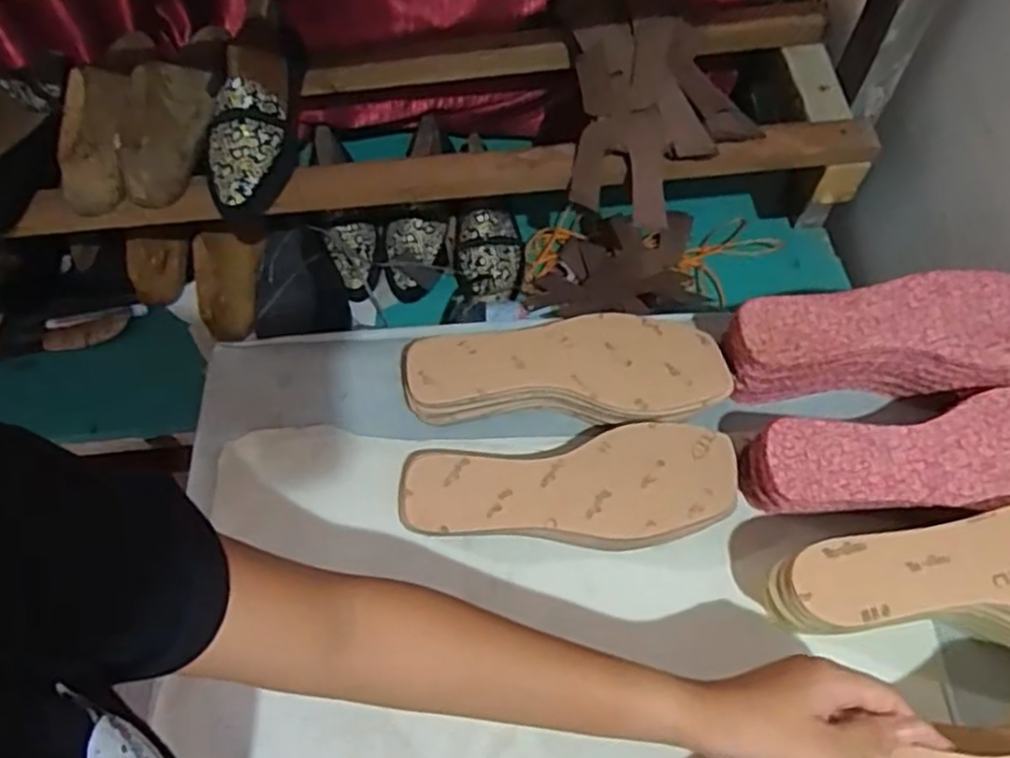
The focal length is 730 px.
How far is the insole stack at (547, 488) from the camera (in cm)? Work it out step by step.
Edges: (397, 513), (737, 471)
Real size parallel to the image plane ≈ 26.0 cm
Size in pixels = √((737 - 397)² + (513 - 471)²) = 343 px
Depth = focal length · real size / size in pixels = 730 · 26.0 / 343 = 55.3 cm
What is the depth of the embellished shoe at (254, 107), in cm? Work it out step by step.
Edges: (261, 16), (244, 223)
Real size parallel to the image plane ≈ 19.6 cm
Size in pixels = √((261 - 244)² + (223 - 16)²) = 208 px
Depth = focal length · real size / size in pixels = 730 · 19.6 / 208 = 68.8 cm
